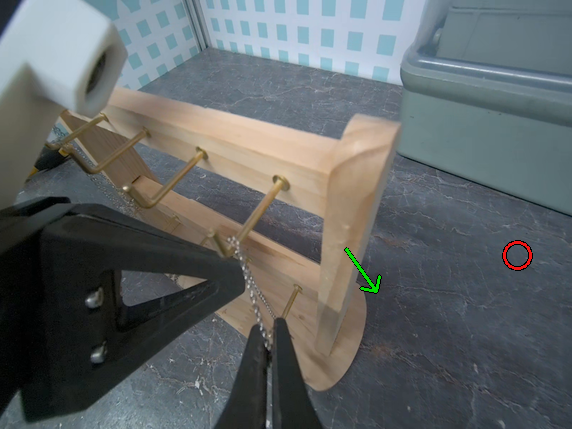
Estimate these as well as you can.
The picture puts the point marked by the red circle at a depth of 240 mm.
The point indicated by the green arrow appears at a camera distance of 233 mm.
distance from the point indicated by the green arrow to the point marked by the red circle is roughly 132 mm
